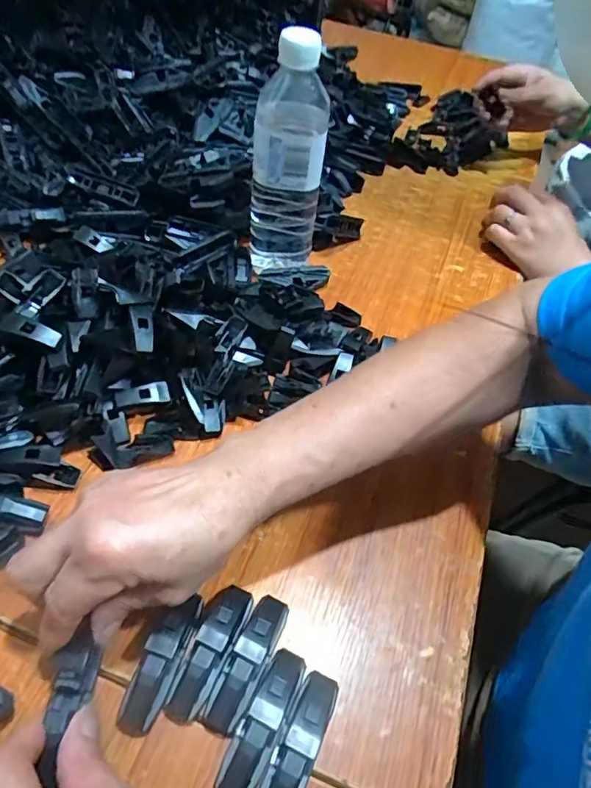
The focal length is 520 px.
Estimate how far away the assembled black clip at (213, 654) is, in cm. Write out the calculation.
Edge pixels: (239, 587), (172, 720)
Actual size ≈ 8.6 cm
Apparent size = √((239 − 172)² + (720 − 587)²) = 149 px
Depth = focal length × actual size ÷ apparent size = 520 × 8.6 ÷ 149 = 30.0 cm
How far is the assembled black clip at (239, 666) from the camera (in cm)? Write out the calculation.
Edge pixels: (278, 600), (213, 731)
Actual size ≈ 8.5 cm
Apparent size = √((278 − 213)² + (731 − 600)²) = 146 px
Depth = focal length × actual size ÷ apparent size = 520 × 8.5 ÷ 146 = 30.3 cm
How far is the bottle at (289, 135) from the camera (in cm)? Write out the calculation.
Edge pixels: (303, 26), (271, 274)
Actual size ≈ 22.4 cm
Apparent size = √((303 − 271)² + (274 − 26)²) = 250 px
Depth = focal length × actual size ÷ apparent size = 520 × 22.4 ÷ 250 = 46.6 cm
